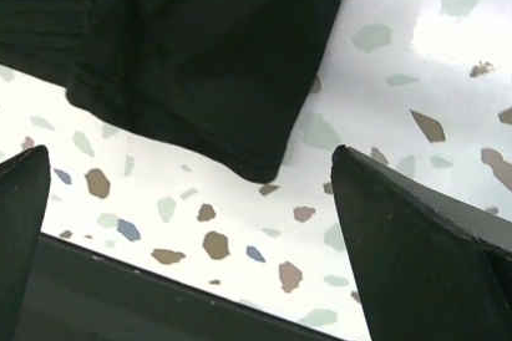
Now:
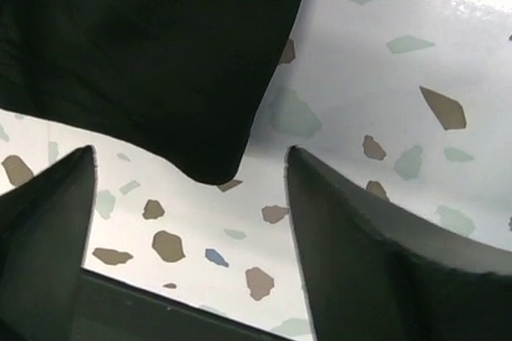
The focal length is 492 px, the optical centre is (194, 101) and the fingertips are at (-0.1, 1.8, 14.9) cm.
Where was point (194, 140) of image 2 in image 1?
[246, 151]
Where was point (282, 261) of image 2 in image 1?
[309, 256]
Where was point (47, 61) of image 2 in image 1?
[140, 91]
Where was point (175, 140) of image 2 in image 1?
[233, 151]
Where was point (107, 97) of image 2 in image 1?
[182, 119]
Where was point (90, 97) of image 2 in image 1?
[169, 119]
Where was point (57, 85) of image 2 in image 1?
[146, 109]
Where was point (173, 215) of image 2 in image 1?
[222, 217]
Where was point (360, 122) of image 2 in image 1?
[368, 137]
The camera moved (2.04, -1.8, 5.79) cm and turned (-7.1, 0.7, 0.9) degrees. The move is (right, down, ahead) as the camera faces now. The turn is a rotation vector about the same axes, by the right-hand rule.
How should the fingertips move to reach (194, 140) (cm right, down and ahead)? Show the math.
Same point in image 1: (246, 151)
Lens distortion: small
Without the rotation = (246, 151) rotated by (7.1, -0.7, -0.9) degrees = (240, 89)
Shift in y = 89 - 140 = -51 px
Pixels from centre = 89 - 101 = -12 px
Depth = (focal length · move down - pixels from centre · move ahead) / shift = (492 · (-1.8) - (-12) · 5.79) / (-51) = (-885.6 - (-69.48)) / (-51) = -816.12 / (-51) = 16.0 cm
Right of the camera = (x - centre x) · depth / focal length = (194 - 194) · 16.0 / 492 = 0.0 cm
Down from the camera = (y - centre y) · depth / focal length = (140 - 101) · 16.0 / 492 = 1.3 cm
Offset = (right, down, depth) - fingertips = (0.0, 1.3, 16.0) - (-0.1, 1.8, 14.9) = (0.1, -0.5, 1.1) cm
Between the fingers? maybe
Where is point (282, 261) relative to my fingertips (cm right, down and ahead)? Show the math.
Same point in image 1: (309, 256)
Lens distortion: small
Without the rotation = (309, 256) rotated by (7.1, -0.7, -0.9) degrees = (301, 189)
Shift in y = 189 - 261 = -72 px
Pixels from centre = 189 - 101 = 88 px
Depth = (focal length · move down - pixels from centre · move ahead) / shift = (492 · (-1.8) - 88 · 5.79) / (-72) = (-885.6 - 509.52) / (-72) = -1395.12 / (-72) = 19.4 cm
Right of the camera = (x - centre x) · depth / focal length = (282 - 194) · 19.4 / 492 = 3.5 cm
Down from the camera = (y - centre y) · depth / focal length = (261 - 101) · 19.4 / 492 = 6.3 cm
Offset = (right, down, depth) - fingertips = (3.5, 6.3, 19.4) - (-0.1, 1.8, 14.9) = (3.6, 4.5, 4.5) cm
Between the fingers? no
